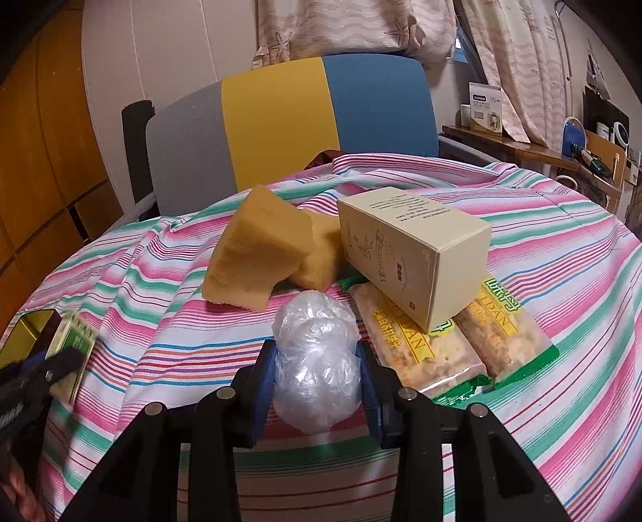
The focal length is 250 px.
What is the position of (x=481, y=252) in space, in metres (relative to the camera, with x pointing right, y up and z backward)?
(0.091, 0.016, -0.112)

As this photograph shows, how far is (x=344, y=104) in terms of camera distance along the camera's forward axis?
66.8 centimetres

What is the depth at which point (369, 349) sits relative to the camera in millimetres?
109

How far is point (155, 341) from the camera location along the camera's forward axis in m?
0.159

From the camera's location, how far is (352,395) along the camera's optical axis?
94mm

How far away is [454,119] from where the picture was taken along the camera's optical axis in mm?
905

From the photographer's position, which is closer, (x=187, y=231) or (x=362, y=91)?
(x=187, y=231)

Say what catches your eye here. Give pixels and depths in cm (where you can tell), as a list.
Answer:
- cluttered shelf (520,147)
- cream carton (417,248): 10.9 cm
- crumpled clear plastic ball (315,361)

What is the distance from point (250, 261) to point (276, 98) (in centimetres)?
79.6

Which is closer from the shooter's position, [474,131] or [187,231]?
[187,231]

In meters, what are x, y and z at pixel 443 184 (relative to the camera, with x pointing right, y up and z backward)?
(0.222, 0.166, -0.361)

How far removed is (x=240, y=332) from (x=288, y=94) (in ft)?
2.716

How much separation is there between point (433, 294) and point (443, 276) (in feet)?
0.034

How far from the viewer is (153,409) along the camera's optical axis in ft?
0.205

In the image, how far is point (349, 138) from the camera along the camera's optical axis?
72.3 centimetres

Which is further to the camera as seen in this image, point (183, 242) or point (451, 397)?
point (183, 242)

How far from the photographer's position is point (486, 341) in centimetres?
11.5

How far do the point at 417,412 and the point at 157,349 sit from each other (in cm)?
17.4
